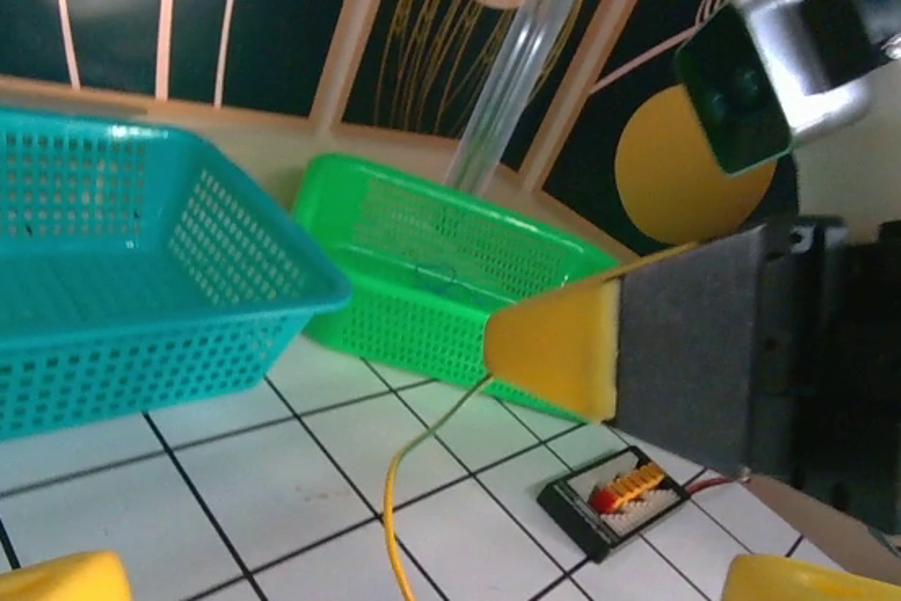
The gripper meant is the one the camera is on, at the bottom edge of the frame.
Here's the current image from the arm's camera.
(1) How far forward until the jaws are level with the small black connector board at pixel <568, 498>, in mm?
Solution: 322 mm
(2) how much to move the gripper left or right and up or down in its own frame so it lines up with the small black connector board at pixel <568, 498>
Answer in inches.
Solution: right 4.5 in, then down 9.7 in
